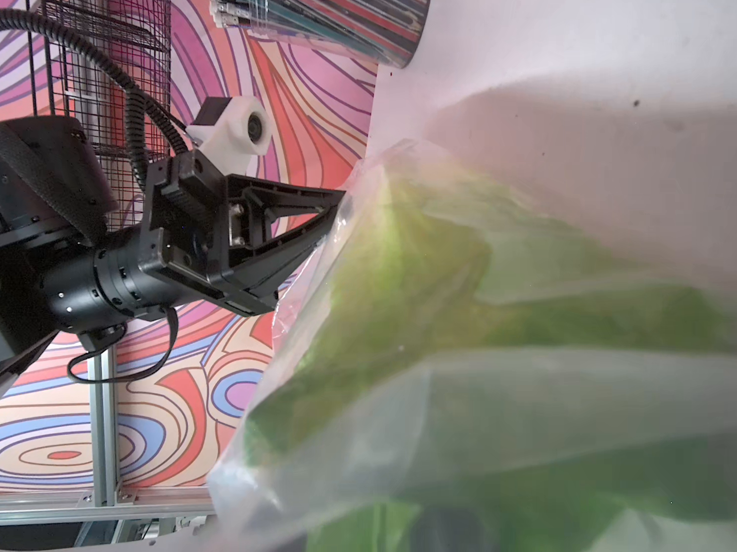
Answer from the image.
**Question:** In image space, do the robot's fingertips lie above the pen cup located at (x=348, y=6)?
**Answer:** no

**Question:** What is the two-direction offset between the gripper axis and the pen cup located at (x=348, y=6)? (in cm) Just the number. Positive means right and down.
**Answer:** -1.0, -13.6

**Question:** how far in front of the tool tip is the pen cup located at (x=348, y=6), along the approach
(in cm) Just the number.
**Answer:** 27.9

